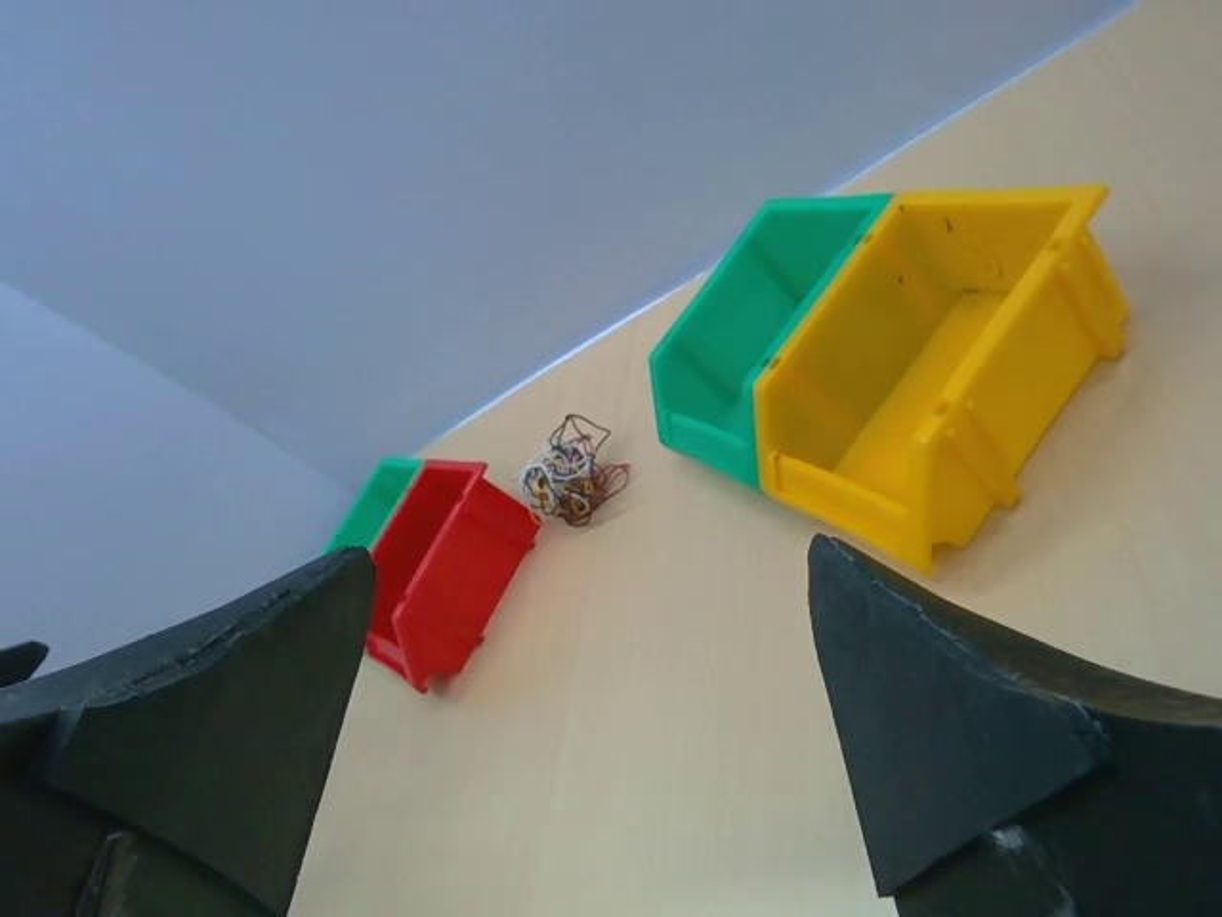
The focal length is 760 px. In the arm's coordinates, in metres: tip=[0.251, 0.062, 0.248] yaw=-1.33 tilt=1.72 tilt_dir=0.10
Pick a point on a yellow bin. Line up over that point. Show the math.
Yellow bin: at (913, 390)
Going straight down, the gripper lands at: (1056, 910)
Error right in the image ~ 0.045 m, after correcting for the viewing angle (in raw pixels, the point is left of the landing spot)
Error up in the image ~ 0.259 m
Image right, in the arm's axes = (cos(yaw), sin(yaw)) = (cos(-1.33), sin(-1.33)) = (0.238, -0.971)
Image up, in the arm's axes = (-sin(yaw), cos(yaw)) = (0.971, 0.238)
Move = error right * image right + error up * image up = 0.045 * (0.238, -0.971) + 0.259 * (0.971, 0.238) = (0.262, 0.018) m
New position = tip + move = (0.251, 0.062) + (0.262, 0.018) = (0.513, 0.080) m
Length of the move = sqrt(0.262**2 + 0.018**2) = 0.263 m
Lined up before the move (within 0.02 m)? 0.263 >= 0.02, so no
